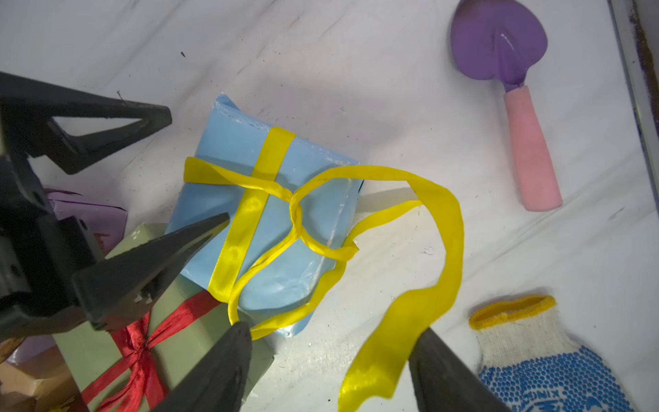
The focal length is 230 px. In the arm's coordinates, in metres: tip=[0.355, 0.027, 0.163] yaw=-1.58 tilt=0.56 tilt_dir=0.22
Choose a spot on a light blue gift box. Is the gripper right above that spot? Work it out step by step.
Light blue gift box: pixel (227, 149)
Going straight down, the gripper lands at: (343, 277)
Gap right in the picture ≈ -0.088 m
Gap up in the picture ≈ 0.094 m
Picture right, in the arm's axes = (cos(yaw), sin(yaw)) = (cos(-1.58), sin(-1.58)) = (-0.009, -1.000)
Picture up, in the arm's axes = (-sin(yaw), cos(yaw)) = (1.000, -0.009)
Move = gap right · picture right + gap up · picture up = -0.088 · (-0.009, -1.000) + 0.094 · (1.000, -0.009) = (0.095, 0.087) m
Goal = tip + move = (0.355, 0.027) + (0.095, 0.087) = (0.450, 0.114) m
Distance to move = √(0.095² + 0.087²) = 0.129 m
Lined up (within 0.02 m)? 0.129 ≥ 0.02, so no
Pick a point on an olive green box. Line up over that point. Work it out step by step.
Olive green box: pixel (199, 320)
Going straight down, the gripper lands at: (343, 277)
Gap right in the picture ≈ -0.121 m
Gap up in the picture ≈ -0.036 m
Picture right, in the arm's axes = (cos(yaw), sin(yaw)) = (cos(-1.58), sin(-1.58)) = (-0.009, -1.000)
Picture up, in the arm's axes = (-sin(yaw), cos(yaw)) = (1.000, -0.009)
Move = gap right · picture right + gap up · picture up = -0.121 · (-0.009, -1.000) + (-0.036) · (1.000, -0.009) = (-0.035, 0.121) m
Goal = tip + move = (0.355, 0.027) + (-0.035, 0.121) = (0.320, 0.148) m
Distance to move = √((-0.035)² + 0.121²) = 0.126 m
Lined up before the move (within 0.02 m)? 0.126 ≥ 0.02, so no
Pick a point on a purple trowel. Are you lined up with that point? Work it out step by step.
Purple trowel: pixel (498, 43)
Going straight down, the gripper lands at: (343, 277)
Gap right in the picture ≈ 0.137 m
Gap up in the picture ≈ 0.191 m
Picture right, in the arm's axes = (cos(yaw), sin(yaw)) = (cos(-1.58), sin(-1.58)) = (-0.009, -1.000)
Picture up, in the arm's axes = (-sin(yaw), cos(yaw)) = (1.000, -0.009)
Move = gap right · picture right + gap up · picture up = 0.137 · (-0.009, -1.000) + 0.191 · (1.000, -0.009) = (0.190, -0.139) m
Goal = tip + move = (0.355, 0.027) + (0.190, -0.139) = (0.545, -0.112) m
Distance to move = √(0.190² + (-0.139)²) = 0.235 m
Lined up (within 0.02 m)? 0.235 ≥ 0.02, so no
